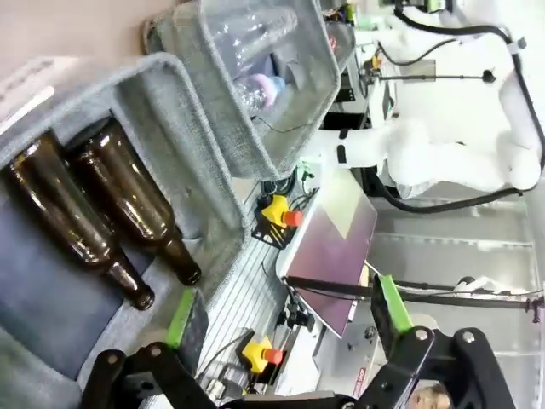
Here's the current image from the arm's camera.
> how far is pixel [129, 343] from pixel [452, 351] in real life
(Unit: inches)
10.9
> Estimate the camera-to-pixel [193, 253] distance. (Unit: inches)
14.1
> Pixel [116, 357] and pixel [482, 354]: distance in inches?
4.8
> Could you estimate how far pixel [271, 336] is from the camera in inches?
33.5
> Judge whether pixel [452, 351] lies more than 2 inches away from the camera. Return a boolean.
true
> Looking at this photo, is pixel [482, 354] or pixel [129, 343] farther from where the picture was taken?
pixel [129, 343]
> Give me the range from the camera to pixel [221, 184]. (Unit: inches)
12.1
